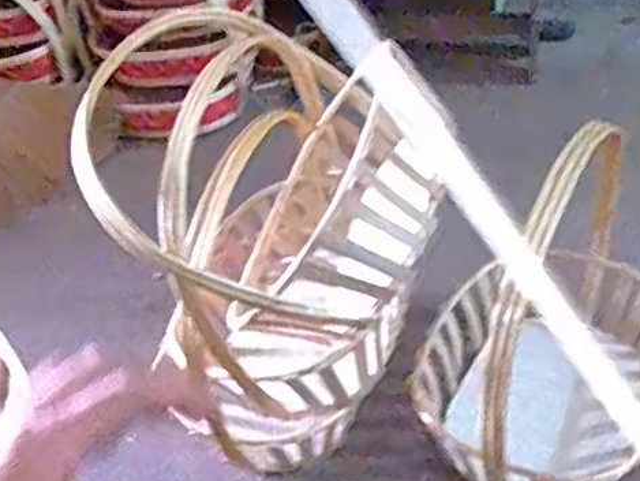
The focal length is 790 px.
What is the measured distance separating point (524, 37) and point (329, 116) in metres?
0.978

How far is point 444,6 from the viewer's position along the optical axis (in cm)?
184.9

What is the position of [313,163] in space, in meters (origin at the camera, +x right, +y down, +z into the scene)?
(-0.010, -0.109, 1.117)

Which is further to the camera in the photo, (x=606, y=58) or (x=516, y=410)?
(x=606, y=58)

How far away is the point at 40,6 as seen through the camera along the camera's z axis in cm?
169.9

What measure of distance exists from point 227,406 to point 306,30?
1.130 metres

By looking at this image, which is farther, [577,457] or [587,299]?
[587,299]

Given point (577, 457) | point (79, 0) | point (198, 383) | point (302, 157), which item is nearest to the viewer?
point (198, 383)

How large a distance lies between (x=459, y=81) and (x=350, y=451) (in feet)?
3.739

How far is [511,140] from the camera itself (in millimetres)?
1950

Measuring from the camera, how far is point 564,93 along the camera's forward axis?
1917mm

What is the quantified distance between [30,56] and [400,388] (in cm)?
119.6

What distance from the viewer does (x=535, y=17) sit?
6.162 ft

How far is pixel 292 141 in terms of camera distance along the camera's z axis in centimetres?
116.5

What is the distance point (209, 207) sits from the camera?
0.851m

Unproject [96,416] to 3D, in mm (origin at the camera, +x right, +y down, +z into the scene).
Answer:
(-87, 68, 309)

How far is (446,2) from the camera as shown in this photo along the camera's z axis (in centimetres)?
183.8

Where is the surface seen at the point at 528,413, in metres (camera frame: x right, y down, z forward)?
(0.263, 0.217, 1.005)

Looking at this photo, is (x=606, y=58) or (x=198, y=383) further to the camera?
(x=606, y=58)

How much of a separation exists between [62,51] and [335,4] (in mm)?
633

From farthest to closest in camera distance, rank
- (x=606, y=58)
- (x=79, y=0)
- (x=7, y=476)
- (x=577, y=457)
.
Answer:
(x=606, y=58)
(x=79, y=0)
(x=577, y=457)
(x=7, y=476)

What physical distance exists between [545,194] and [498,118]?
1.200 meters

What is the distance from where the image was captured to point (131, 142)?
1.751 metres
